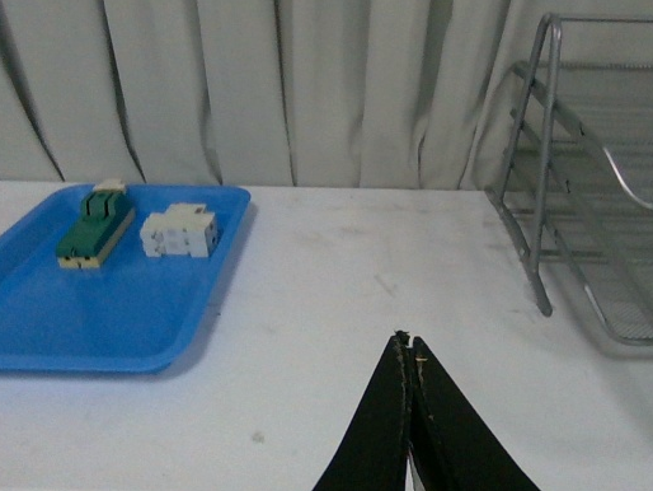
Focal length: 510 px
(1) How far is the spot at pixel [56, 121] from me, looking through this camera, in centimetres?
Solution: 68.5 cm
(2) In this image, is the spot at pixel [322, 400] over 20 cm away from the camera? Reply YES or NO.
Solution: YES
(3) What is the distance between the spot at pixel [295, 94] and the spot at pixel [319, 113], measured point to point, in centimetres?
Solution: 4.0 cm
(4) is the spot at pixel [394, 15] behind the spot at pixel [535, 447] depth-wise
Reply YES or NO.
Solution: YES
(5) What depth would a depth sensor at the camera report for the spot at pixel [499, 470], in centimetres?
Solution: 6.6 cm
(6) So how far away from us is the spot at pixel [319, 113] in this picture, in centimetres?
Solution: 65.3 cm
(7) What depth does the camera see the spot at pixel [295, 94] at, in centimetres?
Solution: 63.7 cm
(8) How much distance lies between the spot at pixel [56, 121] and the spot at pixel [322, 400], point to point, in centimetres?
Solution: 53.2 cm
